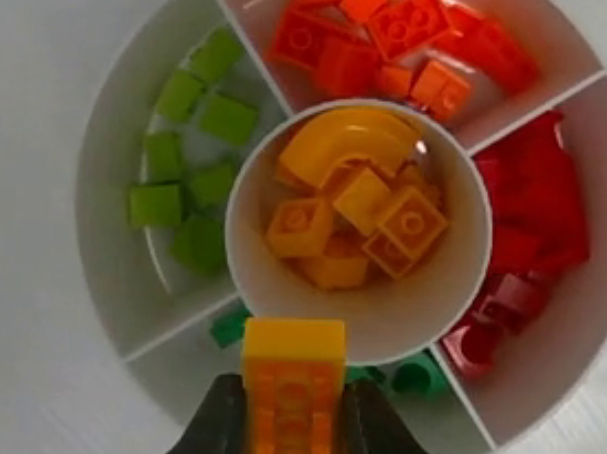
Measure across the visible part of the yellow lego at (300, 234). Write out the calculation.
Physical span ≈ 1.8 cm
Edges: (300, 199), (300, 256)
Span in the image = 256 - 199 = 57 px
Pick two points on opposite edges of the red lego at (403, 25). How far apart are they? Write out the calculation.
Physical span ≈ 2.3 cm
Edges: (374, 41), (443, 6)
Span in the image = √((443 - 374)² + (41 - 6)²) = 77 px
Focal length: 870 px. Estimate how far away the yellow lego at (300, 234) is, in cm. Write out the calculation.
Distance = focal length × physical span / span in the image = 870 × 1.8 / 57 = 27.5 cm
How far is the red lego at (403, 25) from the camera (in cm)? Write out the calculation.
Distance = focal length × physical span / span in the image = 870 × 2.3 / 77 = 26.0 cm
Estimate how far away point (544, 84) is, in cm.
24.0
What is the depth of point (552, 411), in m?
0.230
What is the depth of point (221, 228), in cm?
28.3
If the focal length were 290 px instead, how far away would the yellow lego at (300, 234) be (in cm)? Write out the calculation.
Distance = focal length × physical span / span in the image = 290 × 1.8 / 57 = 9.2 cm
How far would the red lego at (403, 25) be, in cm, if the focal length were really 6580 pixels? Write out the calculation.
Distance = focal length × physical span / span in the image = 6580 × 2.3 / 77 = 196.5 cm
